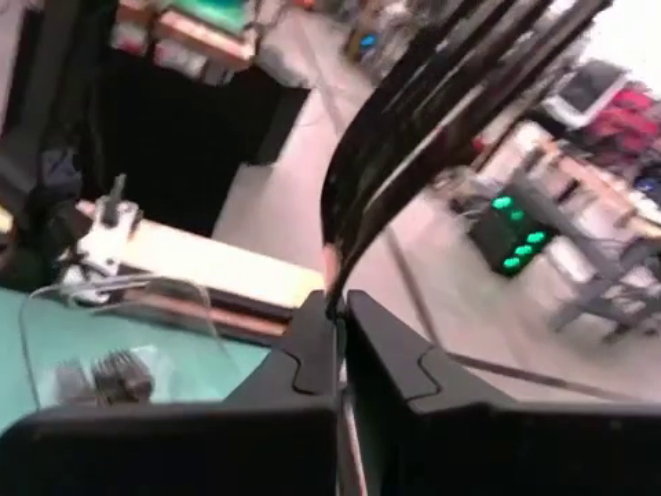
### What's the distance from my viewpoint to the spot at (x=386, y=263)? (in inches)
110.5 in.

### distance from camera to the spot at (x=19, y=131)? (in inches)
15.0 in.

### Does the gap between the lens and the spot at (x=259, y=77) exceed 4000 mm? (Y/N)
N.

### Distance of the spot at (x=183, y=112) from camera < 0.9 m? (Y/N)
N.

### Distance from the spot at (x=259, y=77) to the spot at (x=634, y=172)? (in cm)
267.6 cm.

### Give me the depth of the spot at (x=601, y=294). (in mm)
3033 mm.

